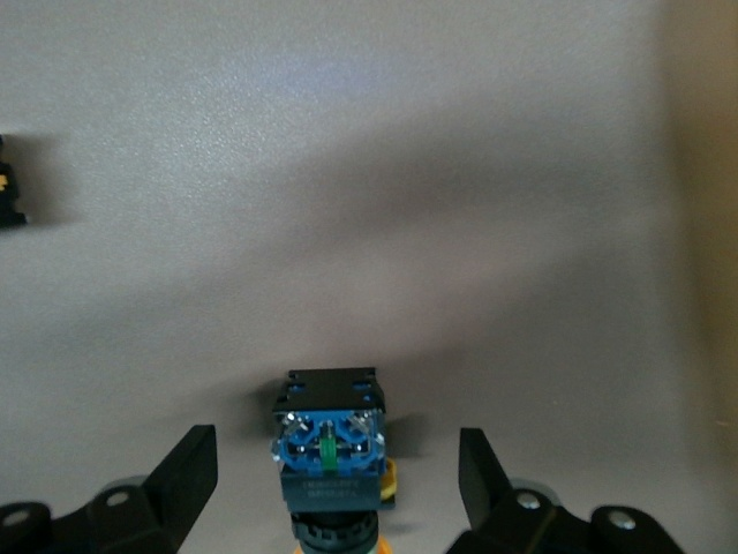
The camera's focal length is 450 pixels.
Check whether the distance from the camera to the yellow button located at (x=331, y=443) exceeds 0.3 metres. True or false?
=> False
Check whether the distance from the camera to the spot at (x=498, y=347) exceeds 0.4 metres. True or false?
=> False
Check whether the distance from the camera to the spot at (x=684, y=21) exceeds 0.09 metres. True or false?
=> True
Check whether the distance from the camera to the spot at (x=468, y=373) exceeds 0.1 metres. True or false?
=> True
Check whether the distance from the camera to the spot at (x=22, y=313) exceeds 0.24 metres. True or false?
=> False
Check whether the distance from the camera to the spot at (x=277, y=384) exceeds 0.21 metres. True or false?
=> False
